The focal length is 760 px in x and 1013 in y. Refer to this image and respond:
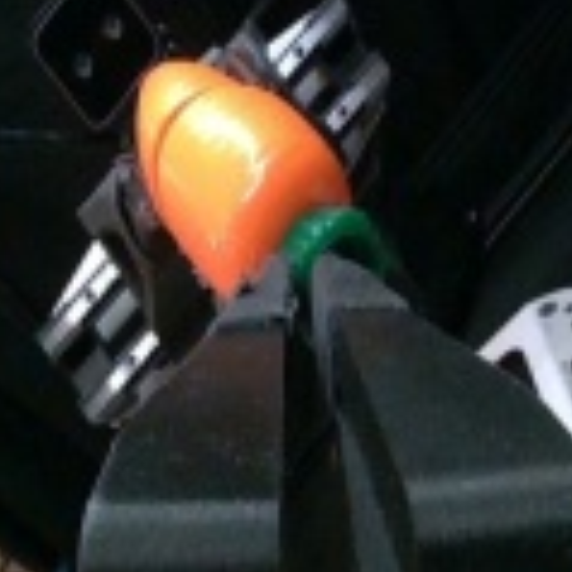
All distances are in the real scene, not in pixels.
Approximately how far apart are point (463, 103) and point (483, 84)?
0.087 feet

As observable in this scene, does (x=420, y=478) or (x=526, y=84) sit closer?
(x=420, y=478)

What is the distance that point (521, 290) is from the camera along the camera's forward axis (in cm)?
69.1

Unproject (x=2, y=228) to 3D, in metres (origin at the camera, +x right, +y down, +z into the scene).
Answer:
(-0.302, -0.047, 0.795)

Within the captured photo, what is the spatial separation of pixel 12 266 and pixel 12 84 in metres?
0.15

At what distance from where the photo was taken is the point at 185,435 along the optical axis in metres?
0.09

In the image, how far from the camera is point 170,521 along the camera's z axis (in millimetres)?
75

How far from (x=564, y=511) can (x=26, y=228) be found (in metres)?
0.79

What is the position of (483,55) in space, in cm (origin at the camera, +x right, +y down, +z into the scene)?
(22.3, -19.6, 84.6)

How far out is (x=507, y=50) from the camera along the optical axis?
0.84 m

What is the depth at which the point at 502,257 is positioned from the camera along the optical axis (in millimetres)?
748

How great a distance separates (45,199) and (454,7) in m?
0.47

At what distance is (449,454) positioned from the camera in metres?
0.08

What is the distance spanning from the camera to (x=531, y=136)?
2.650 feet

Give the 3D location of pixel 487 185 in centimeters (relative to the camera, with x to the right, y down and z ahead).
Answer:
(21.9, -8.3, 82.3)

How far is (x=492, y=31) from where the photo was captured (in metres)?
0.84

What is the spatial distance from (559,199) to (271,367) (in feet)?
2.22

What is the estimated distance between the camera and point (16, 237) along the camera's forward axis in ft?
2.63

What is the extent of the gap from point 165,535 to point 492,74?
83.6cm
